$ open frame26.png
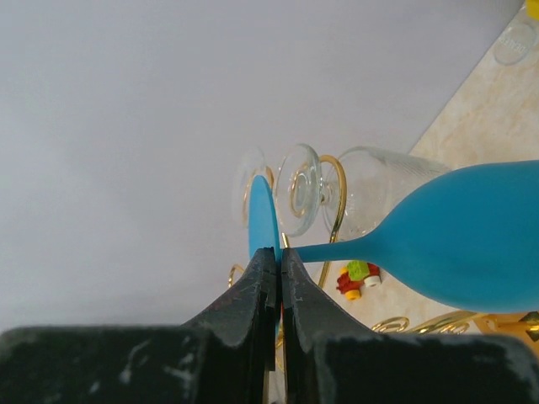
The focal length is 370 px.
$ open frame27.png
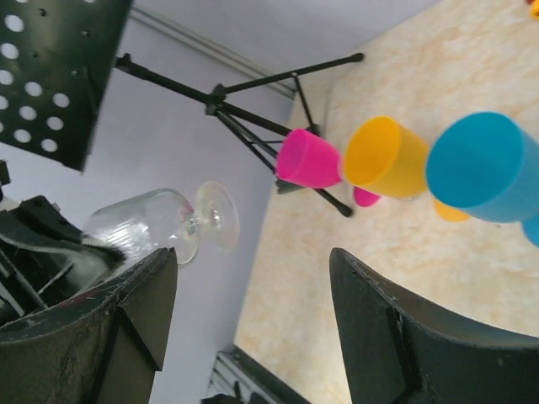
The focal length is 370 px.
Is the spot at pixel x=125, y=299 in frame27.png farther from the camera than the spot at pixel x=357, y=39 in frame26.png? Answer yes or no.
no
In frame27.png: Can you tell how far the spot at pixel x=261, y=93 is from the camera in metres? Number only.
1.003
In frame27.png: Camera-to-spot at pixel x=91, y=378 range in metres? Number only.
0.072
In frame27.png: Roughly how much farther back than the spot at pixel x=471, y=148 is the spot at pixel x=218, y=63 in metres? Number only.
0.600
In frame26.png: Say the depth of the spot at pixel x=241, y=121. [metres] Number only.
0.505
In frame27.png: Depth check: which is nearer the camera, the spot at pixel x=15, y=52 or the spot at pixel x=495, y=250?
spot at pixel x=495, y=250
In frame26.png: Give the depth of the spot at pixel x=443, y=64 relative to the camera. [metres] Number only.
0.491
